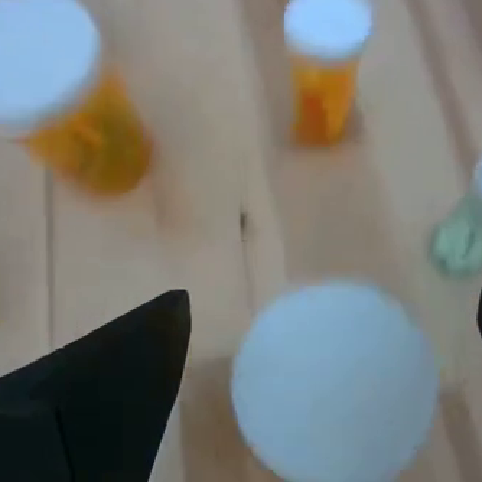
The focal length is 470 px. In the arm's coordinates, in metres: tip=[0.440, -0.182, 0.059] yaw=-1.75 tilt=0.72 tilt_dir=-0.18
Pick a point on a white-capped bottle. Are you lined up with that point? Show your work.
White-capped bottle: at (334, 378)
Where the gripper would land if lowered straight down: (332, 308)
Offset right in the image ≈ 0.000 m
Offset up in the image ≈ -0.016 m
Image right, in the arm's axes = (cos(yaw), sin(yaw)) = (cos(-1.75), sin(-1.75)) = (-0.178, -0.984)
Image up, in the arm's axes = (-sin(yaw), cos(yaw)) = (0.984, -0.178)
Move = offset right × image right + offset up × image up = 0.000 × (-0.178, -0.984) + (-0.016) × (0.984, -0.178) = (-0.016, 0.003) m
New position = tip + move = (0.440, -0.182) + (-0.016, 0.003) = (0.424, -0.179) m
Distance to move = √((-0.016)² + 0.003²) = 0.016 m
Lined up (within 0.02 m)? 0.016 < 0.02, so yes
